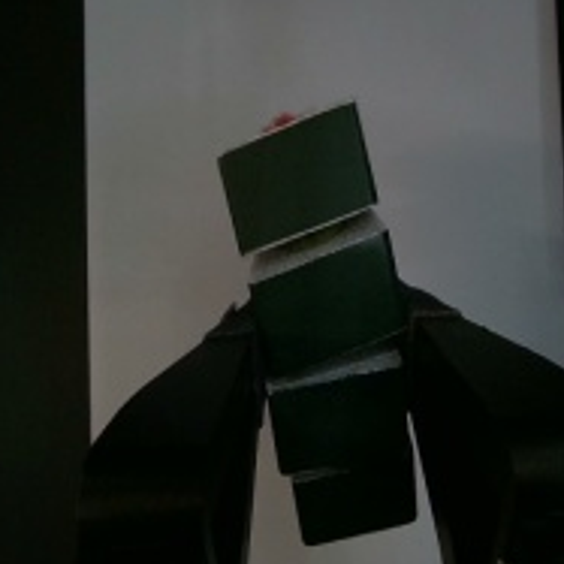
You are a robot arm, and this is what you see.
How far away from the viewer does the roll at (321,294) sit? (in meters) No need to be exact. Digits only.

0.11

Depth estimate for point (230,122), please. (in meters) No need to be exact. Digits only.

0.27

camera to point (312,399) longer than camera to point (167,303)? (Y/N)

N

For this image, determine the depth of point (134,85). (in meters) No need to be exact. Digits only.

0.27

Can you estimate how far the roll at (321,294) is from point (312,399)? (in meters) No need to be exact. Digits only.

0.02

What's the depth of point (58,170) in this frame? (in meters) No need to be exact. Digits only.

0.27

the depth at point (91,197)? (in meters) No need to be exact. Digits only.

0.27

